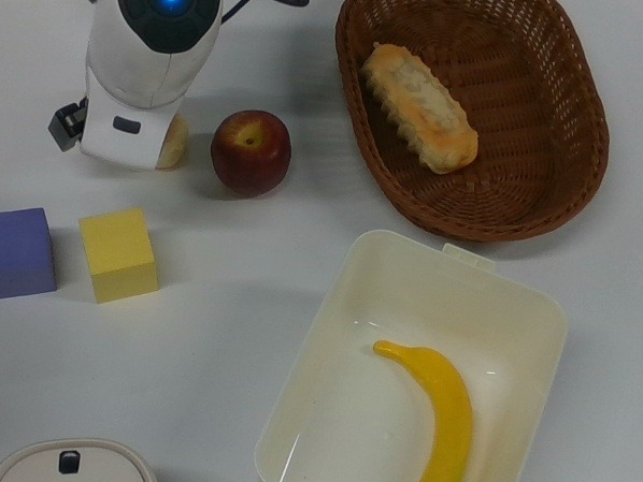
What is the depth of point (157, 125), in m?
0.764
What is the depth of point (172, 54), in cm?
63.8
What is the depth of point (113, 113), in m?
0.756
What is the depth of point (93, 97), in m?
0.751
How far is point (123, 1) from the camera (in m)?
0.619
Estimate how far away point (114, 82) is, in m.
0.726
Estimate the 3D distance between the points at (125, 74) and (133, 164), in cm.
10.3
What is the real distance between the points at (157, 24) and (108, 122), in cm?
14.8
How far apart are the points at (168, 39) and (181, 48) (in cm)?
1.2
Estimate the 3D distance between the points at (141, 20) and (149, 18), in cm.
0.6
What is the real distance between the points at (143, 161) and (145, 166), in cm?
0.5
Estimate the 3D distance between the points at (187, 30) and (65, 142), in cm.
28.1
